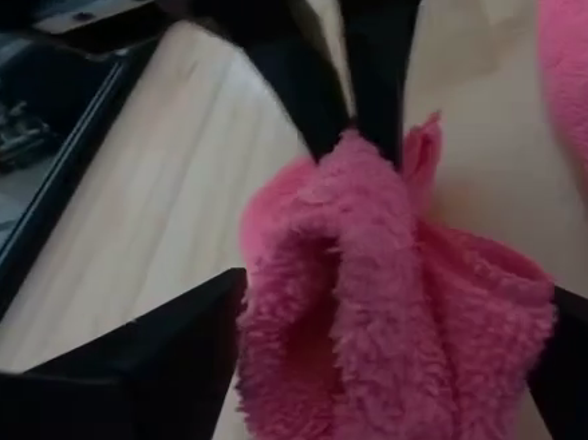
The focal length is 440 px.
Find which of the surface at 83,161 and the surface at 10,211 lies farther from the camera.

The surface at 10,211 is farther.

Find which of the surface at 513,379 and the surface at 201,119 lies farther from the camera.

The surface at 201,119 is farther.

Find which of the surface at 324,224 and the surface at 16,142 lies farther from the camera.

The surface at 16,142 is farther.

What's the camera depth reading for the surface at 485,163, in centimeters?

About 18.7 centimetres from the camera.

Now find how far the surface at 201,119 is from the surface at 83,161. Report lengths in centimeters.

About 12.4 centimetres, straight-line.

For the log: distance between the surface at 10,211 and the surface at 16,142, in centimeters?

Around 41.0 centimetres, point to point.

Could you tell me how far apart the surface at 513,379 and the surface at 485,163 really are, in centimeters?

Straight line: 12.5 centimetres.

